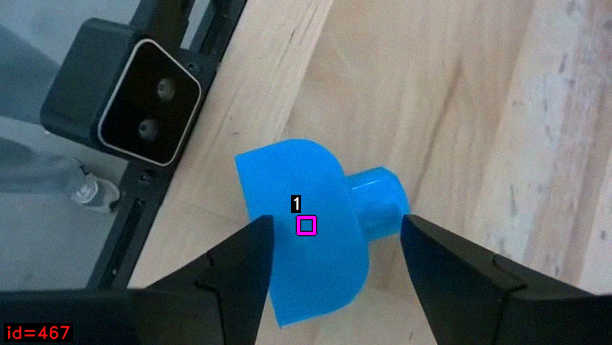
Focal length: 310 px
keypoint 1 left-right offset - left 1.1 centimetres
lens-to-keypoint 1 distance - 10.8 centimetres
